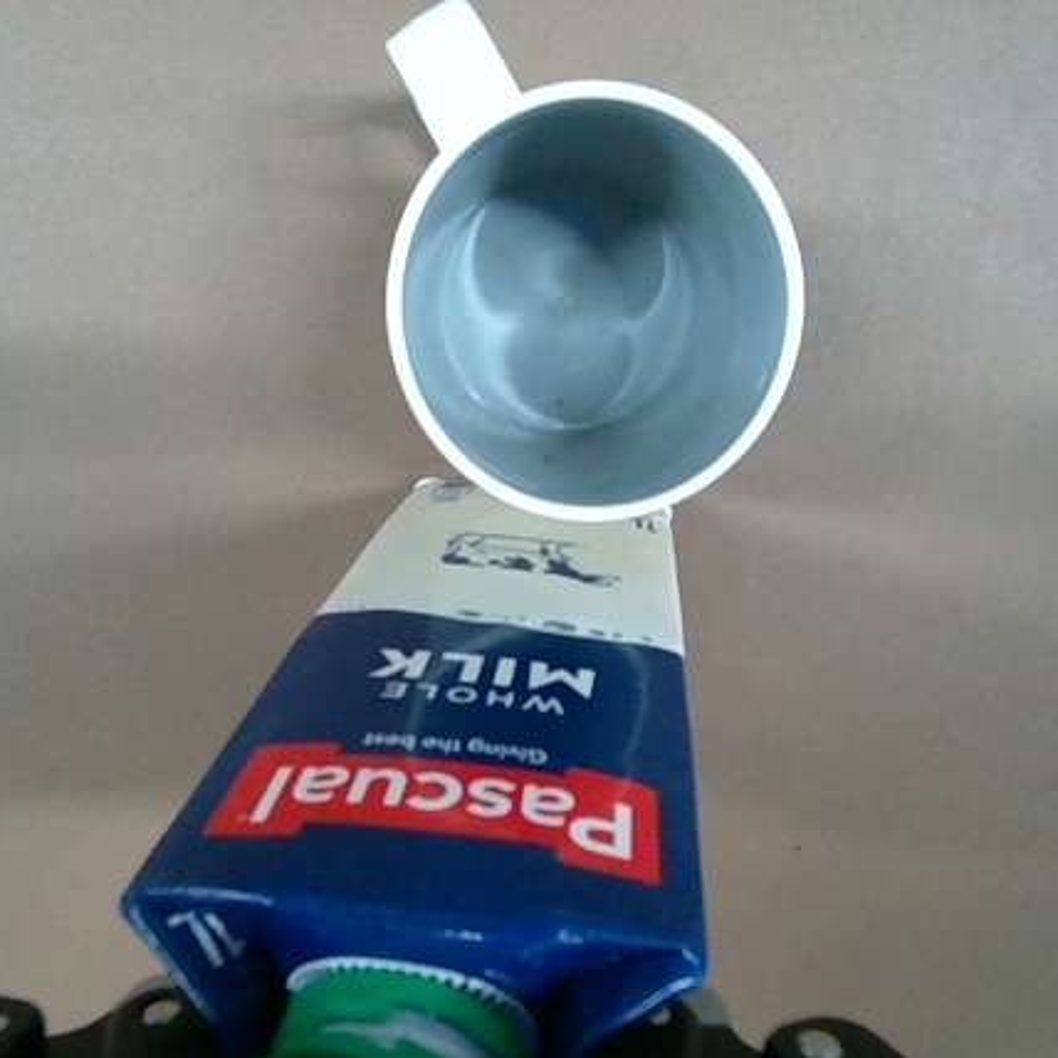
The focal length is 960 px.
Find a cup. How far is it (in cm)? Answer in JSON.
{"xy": [594, 297], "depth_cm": 27.5}
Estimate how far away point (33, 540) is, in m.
0.299
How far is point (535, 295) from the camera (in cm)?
27.4
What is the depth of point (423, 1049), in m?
0.100
